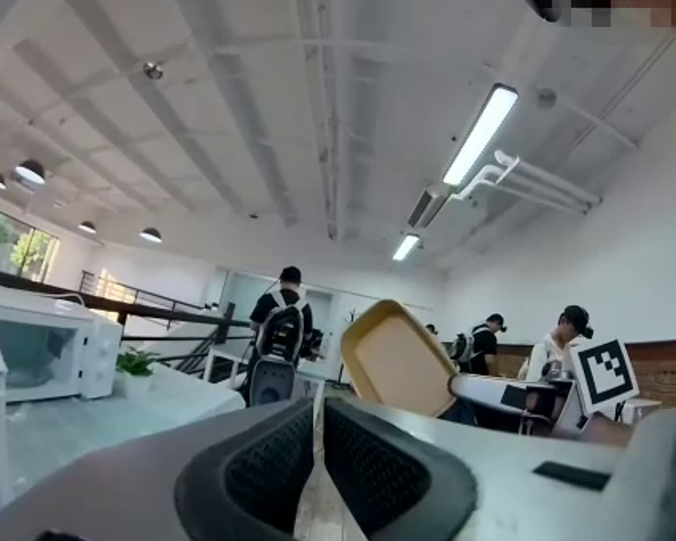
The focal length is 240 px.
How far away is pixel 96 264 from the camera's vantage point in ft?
16.75

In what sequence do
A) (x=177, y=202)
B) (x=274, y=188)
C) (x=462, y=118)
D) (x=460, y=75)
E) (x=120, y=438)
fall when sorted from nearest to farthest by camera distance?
(x=120, y=438), (x=460, y=75), (x=462, y=118), (x=274, y=188), (x=177, y=202)

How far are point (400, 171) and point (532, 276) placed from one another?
8.136 feet

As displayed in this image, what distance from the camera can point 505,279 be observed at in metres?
3.65

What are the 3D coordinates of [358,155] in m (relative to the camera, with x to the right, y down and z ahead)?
(0.302, -1.611, 3.182)

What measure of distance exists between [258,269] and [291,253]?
941 mm

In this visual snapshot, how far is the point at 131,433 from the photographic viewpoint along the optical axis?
1.437 ft

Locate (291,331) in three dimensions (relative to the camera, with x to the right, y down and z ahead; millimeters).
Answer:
(-347, 466, 1755)

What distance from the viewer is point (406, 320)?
12.69 inches

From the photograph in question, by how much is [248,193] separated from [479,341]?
17.125 ft

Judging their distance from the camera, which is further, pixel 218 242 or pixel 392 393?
pixel 218 242

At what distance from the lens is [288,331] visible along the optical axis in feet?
5.74

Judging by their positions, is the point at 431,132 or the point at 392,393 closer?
the point at 392,393

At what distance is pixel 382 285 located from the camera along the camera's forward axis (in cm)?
582.5

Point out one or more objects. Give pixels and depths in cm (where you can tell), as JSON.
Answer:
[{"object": "container", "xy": [401, 358], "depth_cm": 30.6}, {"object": "microwave", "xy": [45, 342]}]

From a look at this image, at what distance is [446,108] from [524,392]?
113.04 inches

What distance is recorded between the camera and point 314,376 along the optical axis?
208.1 centimetres

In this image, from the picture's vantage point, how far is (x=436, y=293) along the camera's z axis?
5815 millimetres
